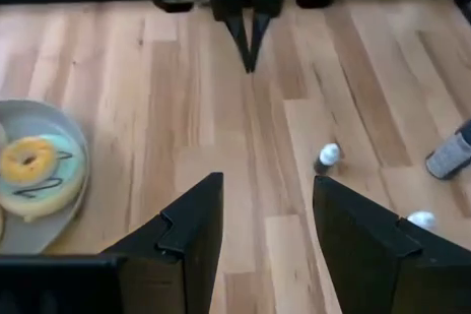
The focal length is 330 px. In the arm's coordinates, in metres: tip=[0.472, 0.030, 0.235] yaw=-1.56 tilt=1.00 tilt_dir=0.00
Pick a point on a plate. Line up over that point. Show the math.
Plate: at (29, 119)
Where the gripper would land: (255, 308)
Gap right in the image ≈ -0.249 m
Gap up in the image ≈ 0.182 m
Image right, in the arm's axes = (cos(yaw), sin(yaw)) = (cos(-1.56), sin(-1.56)) = (0.011, -1.000)
Image up, in the arm's axes = (-sin(yaw), cos(yaw)) = (1.000, 0.011)
Move = gap right · image right + gap up · image up = -0.249 · (0.011, -1.000) + 0.182 · (1.000, 0.011) = (0.179, 0.251) m
Target = tip + move = (0.472, 0.030) + (0.179, 0.251) = (0.651, 0.281) m
Length of the move = √(0.179² + 0.251²) = 0.308 m
Lined up already (within 0.02 m)? 0.308 ≥ 0.02, so no
